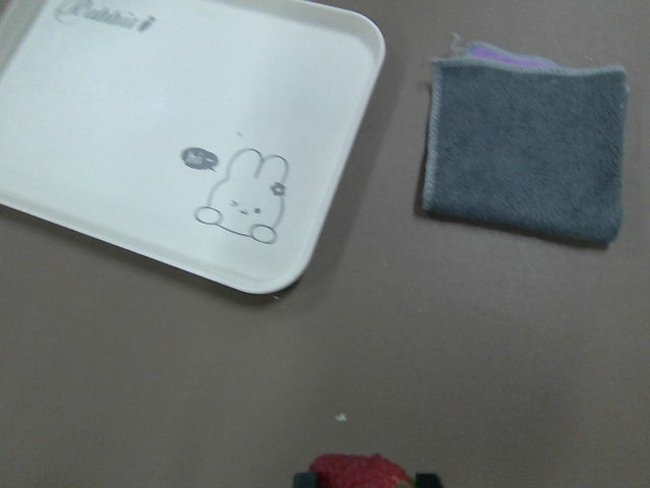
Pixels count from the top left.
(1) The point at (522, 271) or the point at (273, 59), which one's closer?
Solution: the point at (522, 271)
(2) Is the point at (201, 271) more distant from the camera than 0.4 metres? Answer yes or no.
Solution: no
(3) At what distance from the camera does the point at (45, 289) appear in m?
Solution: 0.322 metres
